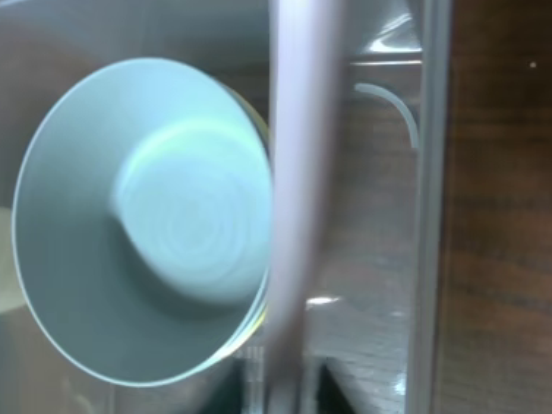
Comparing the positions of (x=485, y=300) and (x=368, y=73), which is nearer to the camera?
(x=485, y=300)

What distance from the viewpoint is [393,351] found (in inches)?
7.62

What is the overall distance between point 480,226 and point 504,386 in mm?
62

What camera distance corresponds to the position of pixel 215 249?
0.20 m

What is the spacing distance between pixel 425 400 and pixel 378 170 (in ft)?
0.31

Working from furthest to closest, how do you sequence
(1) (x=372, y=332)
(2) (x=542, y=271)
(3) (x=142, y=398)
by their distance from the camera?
1. (3) (x=142, y=398)
2. (1) (x=372, y=332)
3. (2) (x=542, y=271)

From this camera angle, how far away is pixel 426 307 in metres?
0.19

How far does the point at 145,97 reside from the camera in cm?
18.8

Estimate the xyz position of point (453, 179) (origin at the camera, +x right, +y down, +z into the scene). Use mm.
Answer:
(70, -11, 188)

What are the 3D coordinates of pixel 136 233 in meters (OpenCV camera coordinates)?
(-0.063, 0.012, 0.216)

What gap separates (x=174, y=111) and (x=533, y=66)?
0.455 feet

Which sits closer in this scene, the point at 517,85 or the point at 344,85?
the point at 517,85

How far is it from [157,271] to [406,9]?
0.505 feet

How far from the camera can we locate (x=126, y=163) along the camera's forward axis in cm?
21.1

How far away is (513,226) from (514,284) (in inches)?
0.87

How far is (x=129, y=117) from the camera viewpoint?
7.76 inches

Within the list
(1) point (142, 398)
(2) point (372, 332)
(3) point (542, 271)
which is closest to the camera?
(3) point (542, 271)

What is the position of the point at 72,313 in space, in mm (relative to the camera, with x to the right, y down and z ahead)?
(-83, 43, 191)

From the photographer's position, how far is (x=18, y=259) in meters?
0.18

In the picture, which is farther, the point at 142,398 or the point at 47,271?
the point at 142,398

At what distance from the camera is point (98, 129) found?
197 mm

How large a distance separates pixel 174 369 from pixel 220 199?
7.0cm

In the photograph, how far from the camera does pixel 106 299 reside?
0.20m
